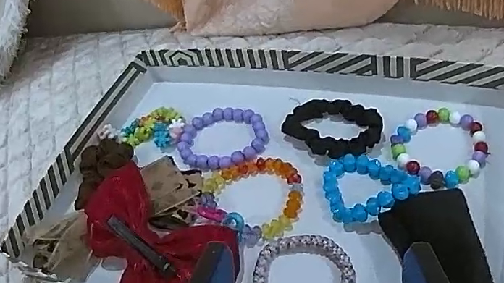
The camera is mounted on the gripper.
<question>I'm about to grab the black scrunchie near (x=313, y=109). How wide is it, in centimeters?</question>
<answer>Just about 7.3 centimeters.</answer>
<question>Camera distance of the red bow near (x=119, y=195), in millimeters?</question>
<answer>The depth is 265 millimeters.</answer>
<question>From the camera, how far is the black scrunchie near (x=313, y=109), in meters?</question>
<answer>Somewhere near 0.334 meters.</answer>
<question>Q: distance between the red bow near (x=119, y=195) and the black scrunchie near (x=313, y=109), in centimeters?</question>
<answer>roughly 15.3 centimeters</answer>
